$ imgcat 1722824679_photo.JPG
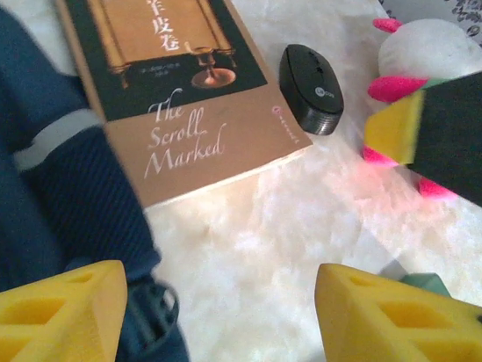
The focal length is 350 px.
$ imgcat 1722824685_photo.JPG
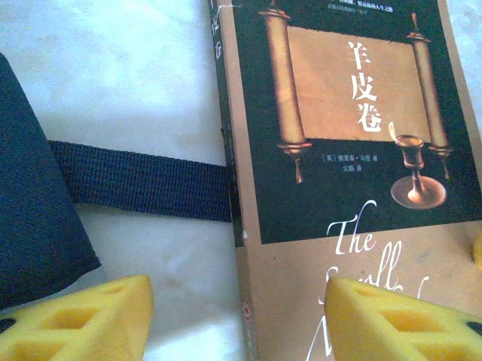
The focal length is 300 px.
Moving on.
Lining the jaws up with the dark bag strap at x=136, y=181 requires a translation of 4.2 centimetres left and 2.0 centimetres up.
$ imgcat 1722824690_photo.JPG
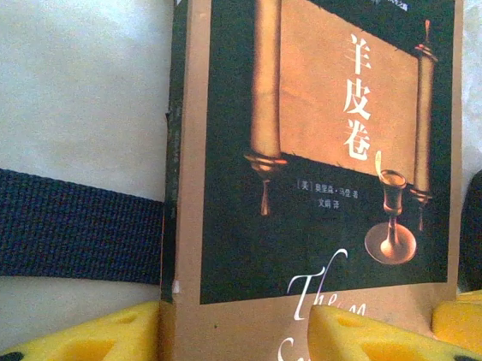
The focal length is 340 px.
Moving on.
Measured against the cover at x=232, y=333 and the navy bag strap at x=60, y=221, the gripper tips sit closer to the cover.
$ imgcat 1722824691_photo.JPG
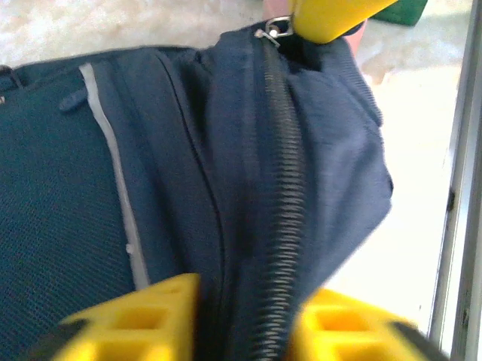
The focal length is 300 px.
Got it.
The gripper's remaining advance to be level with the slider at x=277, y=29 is 6.4 centimetres.
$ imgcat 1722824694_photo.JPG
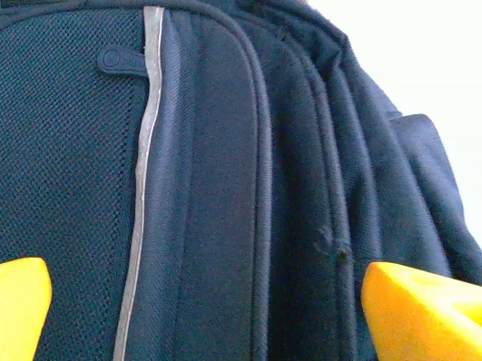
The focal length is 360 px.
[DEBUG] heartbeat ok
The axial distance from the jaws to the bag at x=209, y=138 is 5.7 centimetres.
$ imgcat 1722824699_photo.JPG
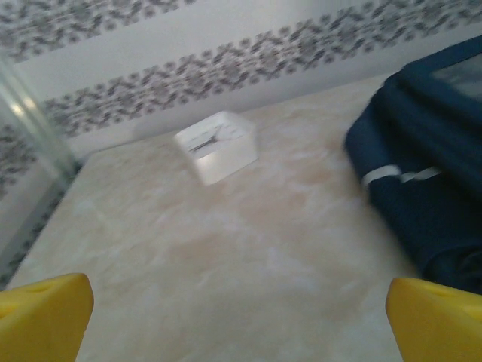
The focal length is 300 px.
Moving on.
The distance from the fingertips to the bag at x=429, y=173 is 19.5 centimetres.
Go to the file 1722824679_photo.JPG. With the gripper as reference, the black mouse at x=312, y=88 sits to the right.
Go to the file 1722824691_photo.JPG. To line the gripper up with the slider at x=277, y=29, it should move 1.5 centimetres right and 7.6 centimetres up.
